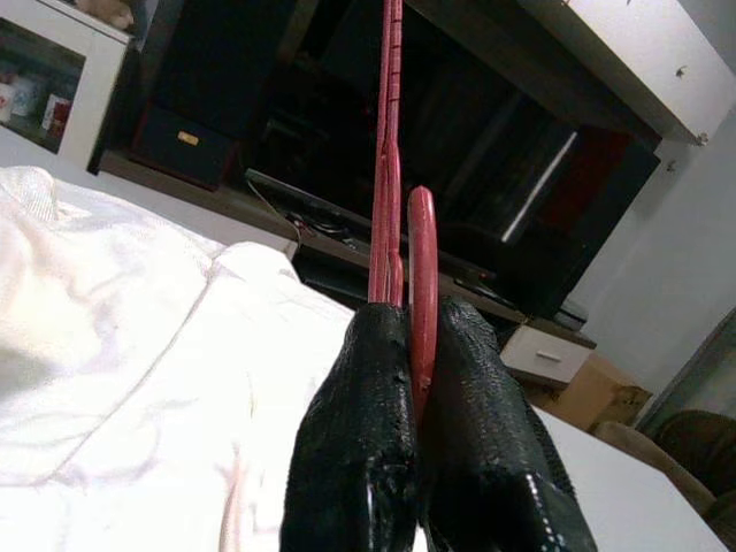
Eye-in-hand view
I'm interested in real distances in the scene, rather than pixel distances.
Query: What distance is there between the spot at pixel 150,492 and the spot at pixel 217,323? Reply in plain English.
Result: It comes to 0.177 m.
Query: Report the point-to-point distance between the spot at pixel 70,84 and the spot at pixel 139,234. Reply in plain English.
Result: Estimated: 0.955 m.
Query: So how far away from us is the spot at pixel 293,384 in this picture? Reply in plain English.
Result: About 0.400 m.
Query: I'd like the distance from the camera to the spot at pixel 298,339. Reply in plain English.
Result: Roughly 0.469 m from the viewpoint.
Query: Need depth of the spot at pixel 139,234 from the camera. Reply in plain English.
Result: 0.466 m.
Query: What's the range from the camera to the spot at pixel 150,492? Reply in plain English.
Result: Approximately 0.222 m.
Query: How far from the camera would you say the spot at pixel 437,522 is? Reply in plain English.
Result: It's roughly 0.061 m from the lens.
